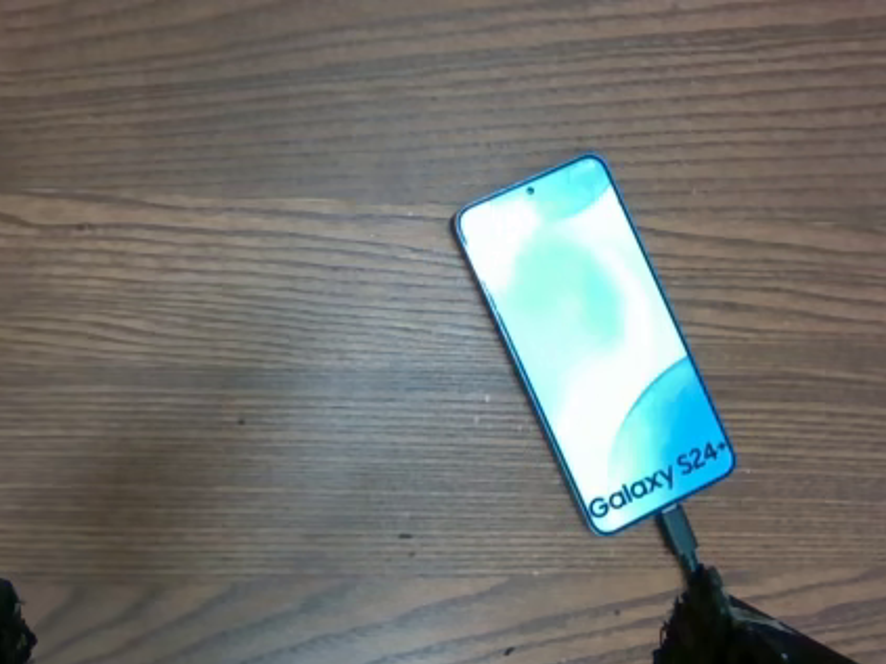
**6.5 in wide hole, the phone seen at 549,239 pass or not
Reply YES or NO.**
YES

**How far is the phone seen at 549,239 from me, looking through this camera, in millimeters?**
297 mm, roughly.

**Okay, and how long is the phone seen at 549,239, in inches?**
It comes to about 6.1 in.

